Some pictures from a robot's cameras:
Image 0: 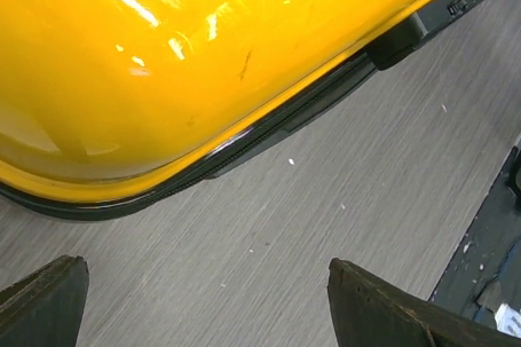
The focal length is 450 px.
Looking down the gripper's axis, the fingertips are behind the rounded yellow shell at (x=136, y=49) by 1.1 cm.
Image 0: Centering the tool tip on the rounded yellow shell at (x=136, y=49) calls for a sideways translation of 1.4 cm left.
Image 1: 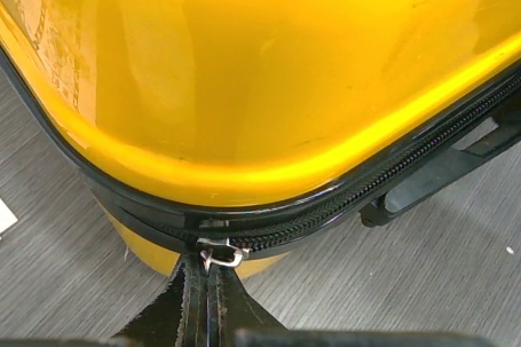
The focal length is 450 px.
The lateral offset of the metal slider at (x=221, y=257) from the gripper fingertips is 0.5 cm right.
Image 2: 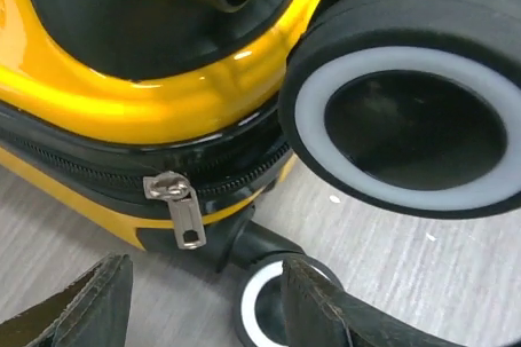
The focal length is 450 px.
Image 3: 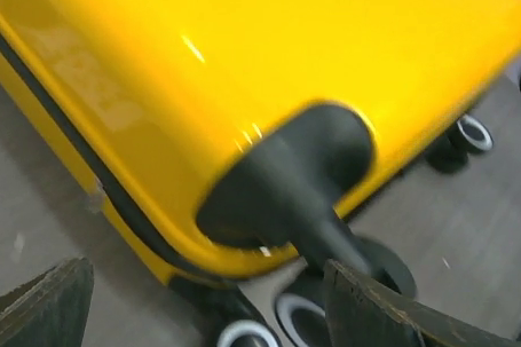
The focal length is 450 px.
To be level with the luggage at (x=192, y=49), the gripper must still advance 11.2 cm.
